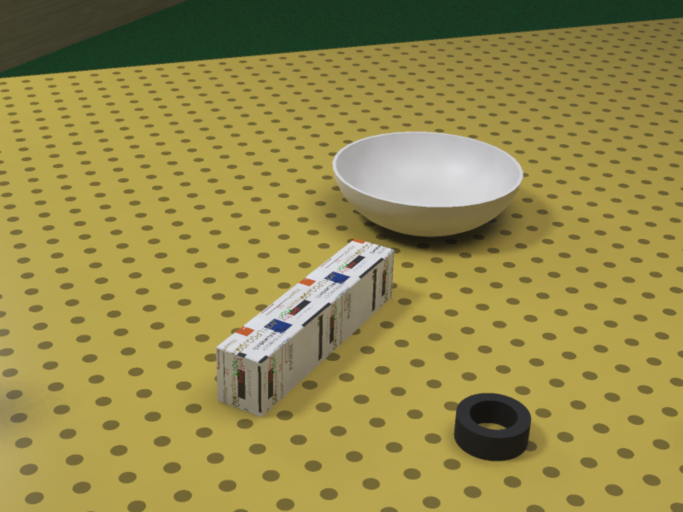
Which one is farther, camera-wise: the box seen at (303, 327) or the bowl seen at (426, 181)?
bowl
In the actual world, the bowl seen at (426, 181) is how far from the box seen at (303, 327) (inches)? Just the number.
13.9
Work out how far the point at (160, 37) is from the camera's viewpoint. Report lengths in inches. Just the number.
182.4
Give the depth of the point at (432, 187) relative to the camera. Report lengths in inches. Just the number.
41.0
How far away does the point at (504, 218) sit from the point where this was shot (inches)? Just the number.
39.5
